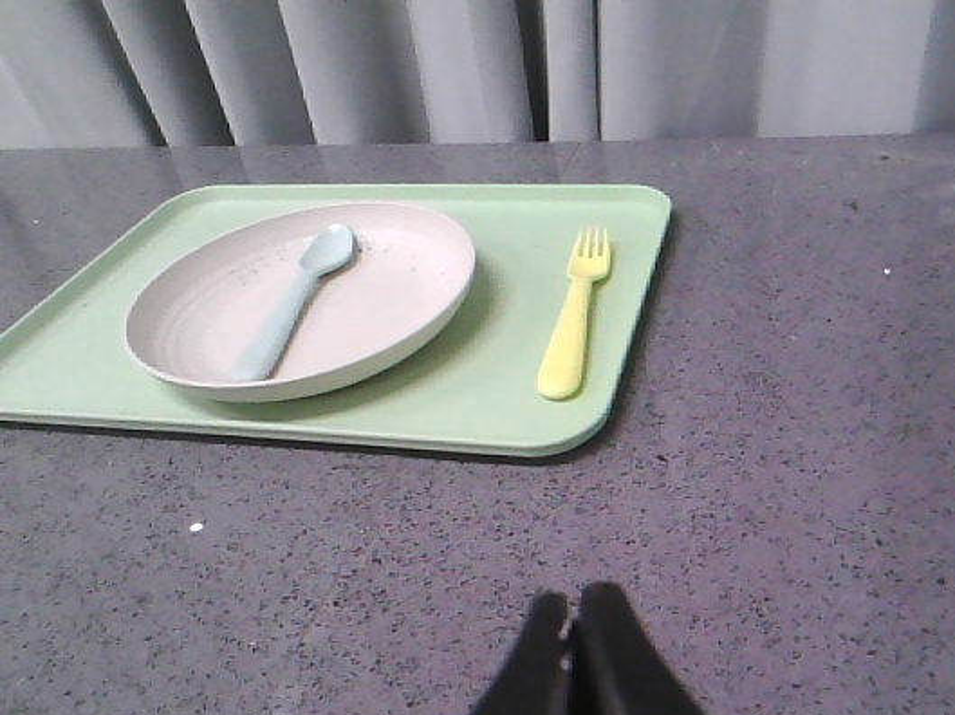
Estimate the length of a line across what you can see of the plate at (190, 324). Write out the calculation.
Real size ~ 18.9 cm
Opposite edges: (126, 347), (473, 261)
Size in the image = sqrt((473 - 126)**2 + (347 - 261)**2) = 357 px
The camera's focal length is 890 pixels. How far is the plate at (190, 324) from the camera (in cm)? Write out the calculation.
Distance from the camera = focal length * real size / size in the image = 890 * 18.9 / 357 = 47.1 cm
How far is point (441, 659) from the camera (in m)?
0.331
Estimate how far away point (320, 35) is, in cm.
70.2
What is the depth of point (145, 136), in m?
0.802
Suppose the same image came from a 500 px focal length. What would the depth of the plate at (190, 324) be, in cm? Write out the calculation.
Distance from the camera = focal length * real size / size in the image = 500 * 18.9 / 357 = 26.5 cm
